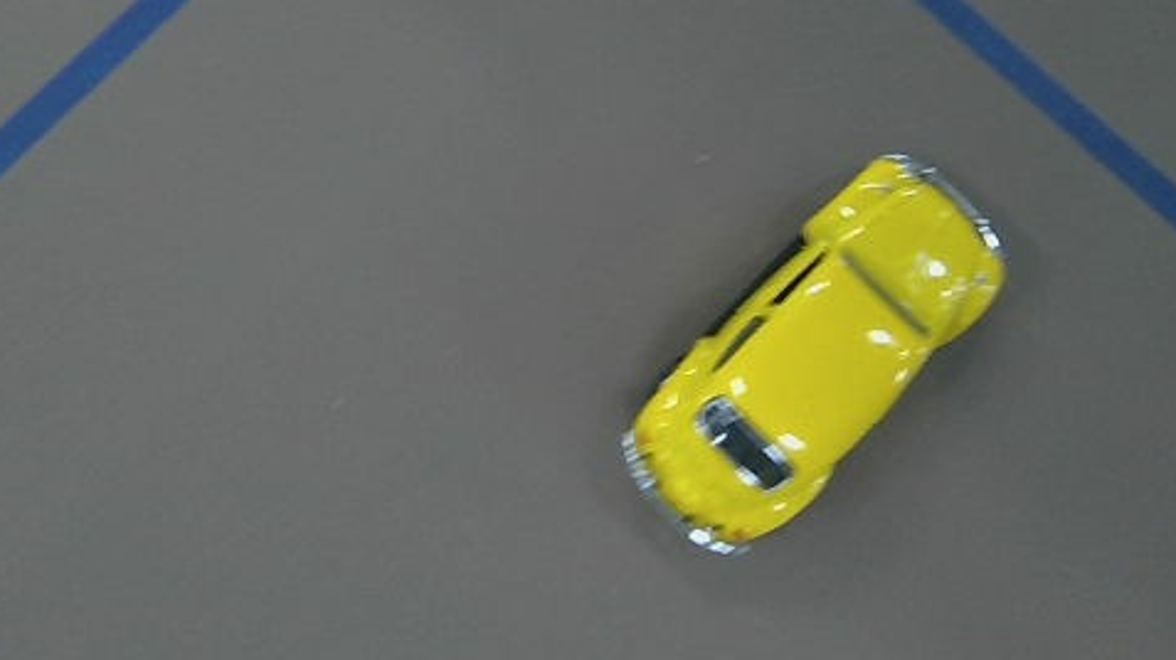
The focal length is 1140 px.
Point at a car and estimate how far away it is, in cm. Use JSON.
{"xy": [740, 437], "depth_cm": 27.3}
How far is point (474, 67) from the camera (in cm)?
31.8
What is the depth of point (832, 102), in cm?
32.5
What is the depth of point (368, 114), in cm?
31.3
